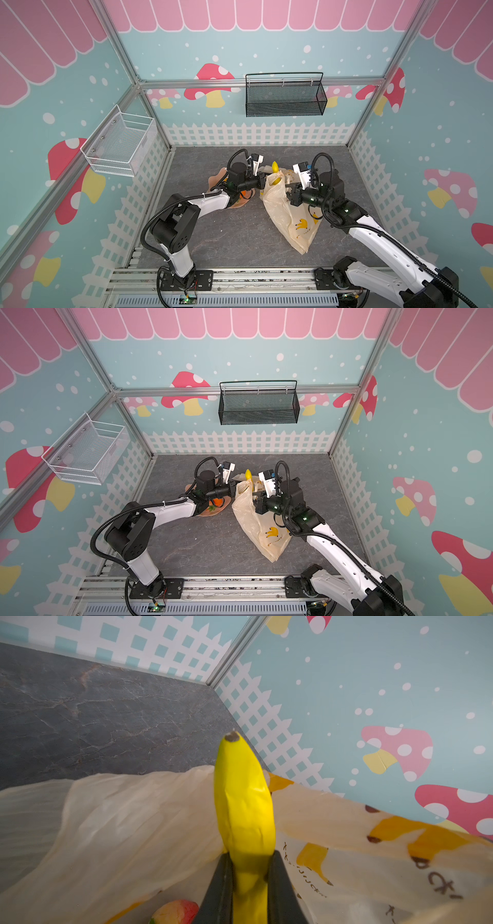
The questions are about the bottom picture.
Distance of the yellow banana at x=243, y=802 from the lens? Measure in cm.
7.5 centimeters, roughly.

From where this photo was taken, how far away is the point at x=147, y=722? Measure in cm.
Around 34.3 centimeters.

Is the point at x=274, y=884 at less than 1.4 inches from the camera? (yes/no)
No.

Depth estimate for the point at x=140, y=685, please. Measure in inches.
It's roughly 15.0 inches from the lens.

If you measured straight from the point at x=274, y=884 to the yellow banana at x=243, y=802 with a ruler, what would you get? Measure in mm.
34 millimeters or so.

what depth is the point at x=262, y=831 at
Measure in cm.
8.0 centimeters or so.

